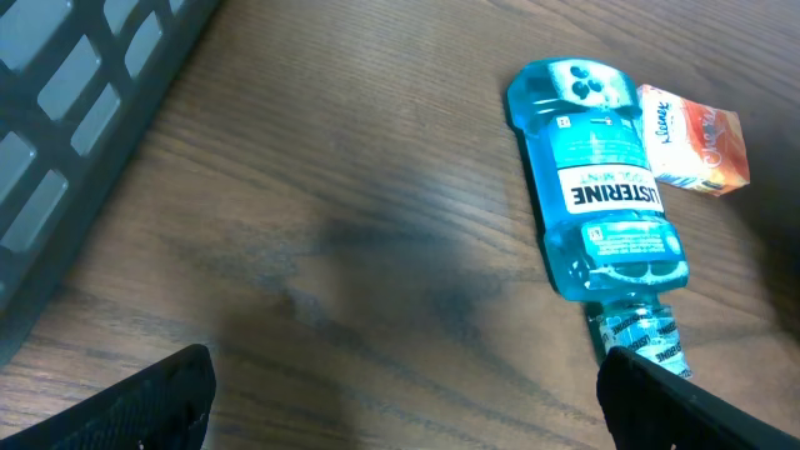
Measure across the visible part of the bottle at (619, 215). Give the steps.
Real size ≈ 6.5 cm
Edges: (542, 239), (662, 203)
Size in the image = √((662 - 542)² + (239 - 203)²) = 125 px
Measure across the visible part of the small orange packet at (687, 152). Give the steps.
Real size ≈ 5.4 cm
Edges: (677, 186), (703, 105)
Size in the image = √((703 - 677)² + (186 - 105)²) = 85 px
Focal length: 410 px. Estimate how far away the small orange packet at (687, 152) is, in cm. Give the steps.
Depth = focal length × real size / size in the image = 410 × 5.4 / 85 = 26.0 cm
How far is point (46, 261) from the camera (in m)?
0.154
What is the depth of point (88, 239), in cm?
17.4
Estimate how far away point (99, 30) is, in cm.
13.3
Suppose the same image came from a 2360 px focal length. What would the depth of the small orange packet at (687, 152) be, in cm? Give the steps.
Depth = focal length × real size / size in the image = 2360 × 5.4 / 85 = 149.9 cm
